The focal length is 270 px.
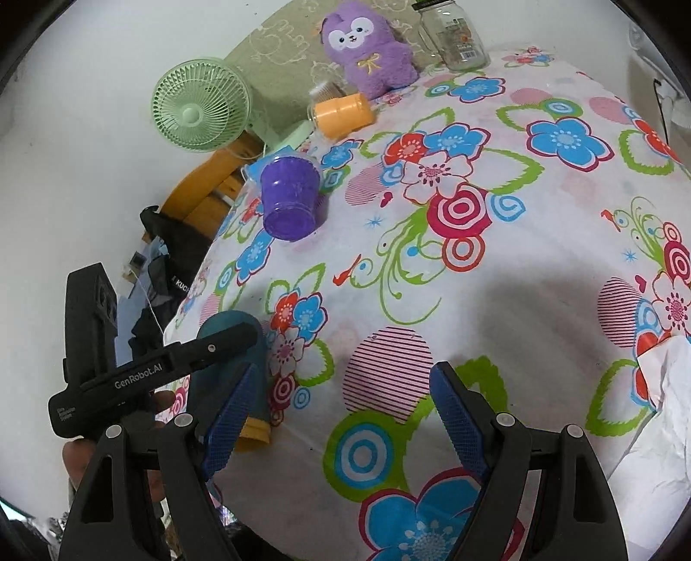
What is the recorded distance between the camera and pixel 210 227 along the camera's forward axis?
975 mm

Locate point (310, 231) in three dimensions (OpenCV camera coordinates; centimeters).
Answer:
(-3.4, -6.7, 27.0)

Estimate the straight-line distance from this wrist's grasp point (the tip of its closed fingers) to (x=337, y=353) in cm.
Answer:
4.9

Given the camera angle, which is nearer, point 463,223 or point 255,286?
point 463,223

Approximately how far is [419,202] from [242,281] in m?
0.232

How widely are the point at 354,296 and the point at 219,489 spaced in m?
0.218

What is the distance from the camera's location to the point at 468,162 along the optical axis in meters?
0.188

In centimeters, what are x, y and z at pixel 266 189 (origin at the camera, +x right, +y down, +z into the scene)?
(-8.2, -11.3, 25.9)

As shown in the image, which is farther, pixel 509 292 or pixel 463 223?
pixel 463 223

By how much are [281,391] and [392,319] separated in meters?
0.102

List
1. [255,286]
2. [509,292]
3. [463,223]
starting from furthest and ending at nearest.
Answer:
1. [255,286]
2. [463,223]
3. [509,292]

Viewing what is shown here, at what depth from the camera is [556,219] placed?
4.79 inches

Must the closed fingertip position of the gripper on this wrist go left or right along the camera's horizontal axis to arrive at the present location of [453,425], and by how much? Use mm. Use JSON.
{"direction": "right", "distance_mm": 40}

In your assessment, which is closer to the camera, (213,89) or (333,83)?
(213,89)

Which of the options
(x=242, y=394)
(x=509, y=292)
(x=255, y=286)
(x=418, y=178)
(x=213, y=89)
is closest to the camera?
(x=242, y=394)

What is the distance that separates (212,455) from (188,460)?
1.2 cm

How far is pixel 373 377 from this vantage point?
154 mm

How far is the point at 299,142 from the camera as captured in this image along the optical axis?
0.487 meters

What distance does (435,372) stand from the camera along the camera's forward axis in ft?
0.352

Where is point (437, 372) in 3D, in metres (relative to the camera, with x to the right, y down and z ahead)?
(0.040, 0.033, 0.105)

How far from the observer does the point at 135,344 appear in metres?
0.929

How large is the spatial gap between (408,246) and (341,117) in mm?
265

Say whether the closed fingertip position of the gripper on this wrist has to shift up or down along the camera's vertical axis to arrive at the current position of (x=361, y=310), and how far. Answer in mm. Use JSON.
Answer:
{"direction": "up", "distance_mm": 27}

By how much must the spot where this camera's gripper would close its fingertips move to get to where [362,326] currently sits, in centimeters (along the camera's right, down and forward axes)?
(1.1, -1.6, 4.8)

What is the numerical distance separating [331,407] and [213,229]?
1042 mm

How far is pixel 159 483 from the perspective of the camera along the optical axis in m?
0.120

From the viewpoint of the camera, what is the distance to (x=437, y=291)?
0.155 m
